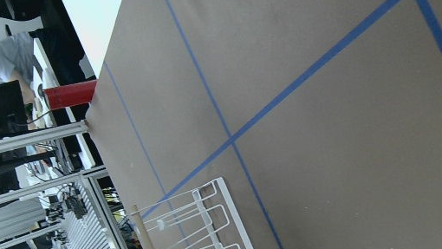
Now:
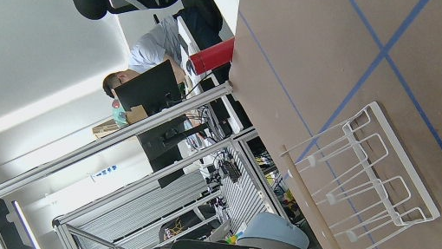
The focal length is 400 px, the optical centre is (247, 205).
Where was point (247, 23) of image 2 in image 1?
[111, 75]
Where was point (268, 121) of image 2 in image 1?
[122, 169]
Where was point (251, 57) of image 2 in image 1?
[112, 106]
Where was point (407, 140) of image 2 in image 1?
[245, 215]
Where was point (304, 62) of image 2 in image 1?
[163, 127]
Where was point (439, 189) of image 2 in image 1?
out of view
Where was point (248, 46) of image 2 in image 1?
[109, 95]
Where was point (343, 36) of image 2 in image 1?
[199, 117]
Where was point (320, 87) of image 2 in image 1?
[175, 152]
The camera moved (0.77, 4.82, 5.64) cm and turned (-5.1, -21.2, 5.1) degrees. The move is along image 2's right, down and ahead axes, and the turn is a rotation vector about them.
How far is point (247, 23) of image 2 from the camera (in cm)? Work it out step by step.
Same point in image 1: (111, 75)
Lens distortion: small
Without the rotation = (111, 75) rotated by (5.1, 21.2, -5.1) degrees = (250, 49)
Disparity in y = 49 - 23 = 26 px
Pixels from centre = 49 - 205 = -156 px
Depth = (focal length * move down - pixels from centre * move ahead) / disparity = (400 * 4.82 - (-156) * 5.64) / 26 = (1928 - (-879.84)) / 26 = 2807.84 / 26 = 108.0 cm
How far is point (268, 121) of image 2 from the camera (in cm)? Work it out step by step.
Same point in image 1: (122, 169)
Lens distortion: small
Without the rotation = (122, 169) rotated by (5.1, 21.2, -5.1) degrees = (269, 139)
Disparity in y = 139 - 121 = 18 px
Pixels from centre = 139 - 205 = -66 px
Depth = (focal length * move down - pixels from centre * move ahead) / disparity = (400 * 4.82 - (-66) * 5.64) / 18 = (1928 - (-372.24)) / 18 = 2300.24 / 18 = 127.8 cm
